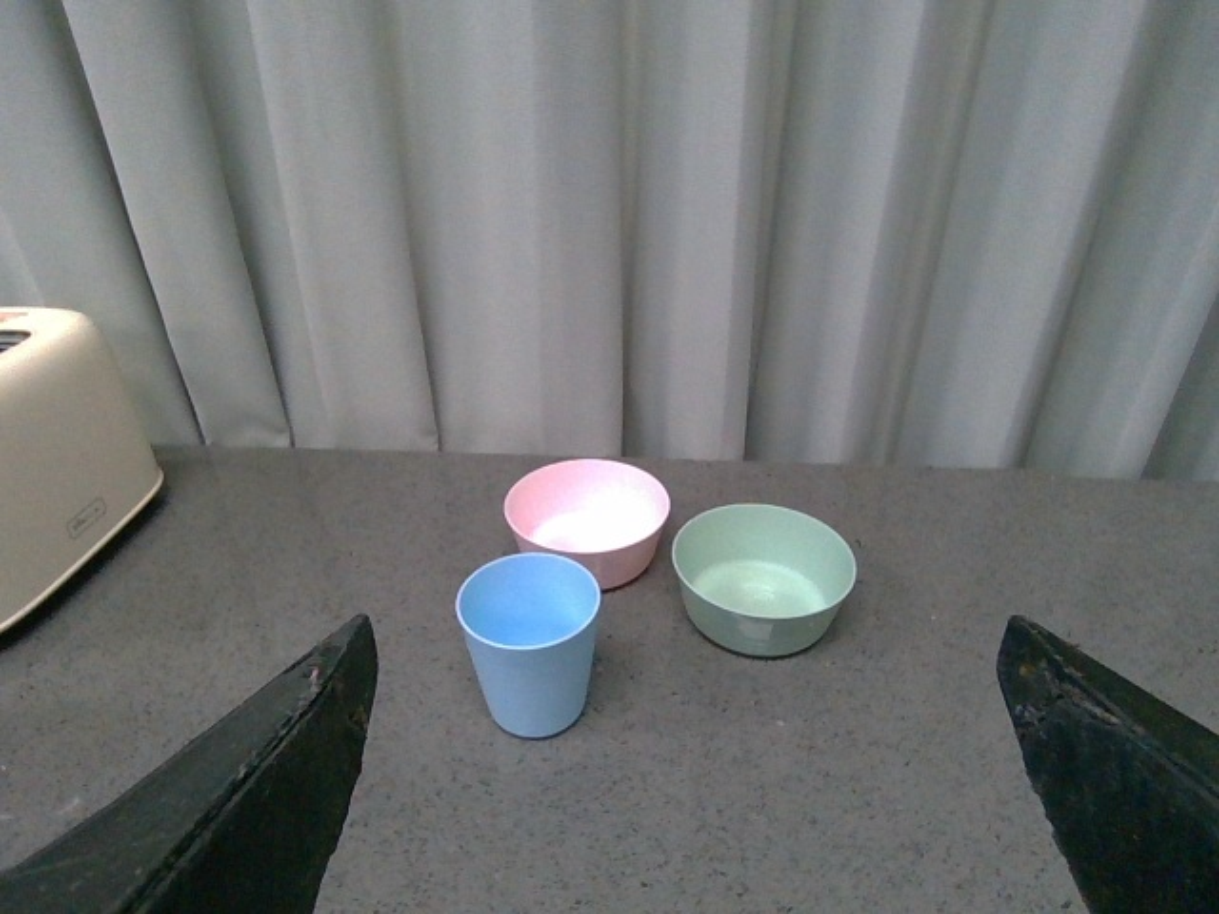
In the real world, the longest dimension of the cup at (526, 608) is about ten centimetres.
Edge to edge, the cup at (526, 608) spans seven centimetres.
